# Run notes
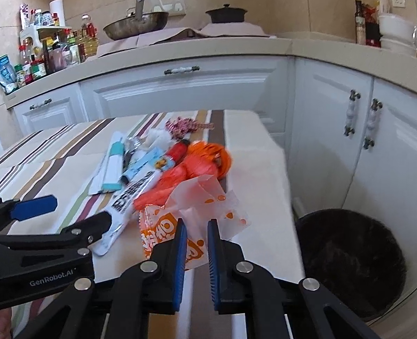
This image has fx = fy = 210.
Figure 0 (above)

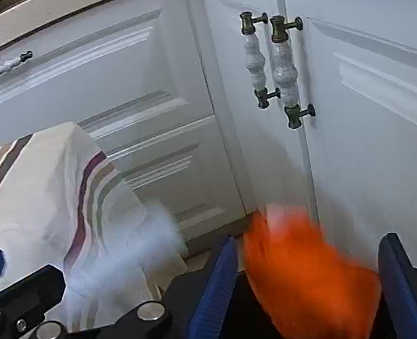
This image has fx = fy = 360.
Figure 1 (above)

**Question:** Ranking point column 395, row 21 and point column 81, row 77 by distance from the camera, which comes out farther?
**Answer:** point column 81, row 77

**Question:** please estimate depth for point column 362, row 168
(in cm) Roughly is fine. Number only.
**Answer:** 30

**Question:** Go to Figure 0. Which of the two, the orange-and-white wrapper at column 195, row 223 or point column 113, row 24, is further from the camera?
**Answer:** point column 113, row 24

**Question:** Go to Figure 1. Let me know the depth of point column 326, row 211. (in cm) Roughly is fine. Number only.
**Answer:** 44

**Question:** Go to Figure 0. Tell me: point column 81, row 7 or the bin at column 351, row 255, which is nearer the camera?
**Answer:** bin at column 351, row 255

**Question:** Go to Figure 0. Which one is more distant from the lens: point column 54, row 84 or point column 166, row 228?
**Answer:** point column 54, row 84

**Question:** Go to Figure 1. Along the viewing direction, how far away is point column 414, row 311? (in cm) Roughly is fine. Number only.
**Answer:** 7

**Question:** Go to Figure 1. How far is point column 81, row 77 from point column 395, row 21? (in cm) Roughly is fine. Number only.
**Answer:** 65

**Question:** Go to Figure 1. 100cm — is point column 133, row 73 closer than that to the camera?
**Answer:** Yes.

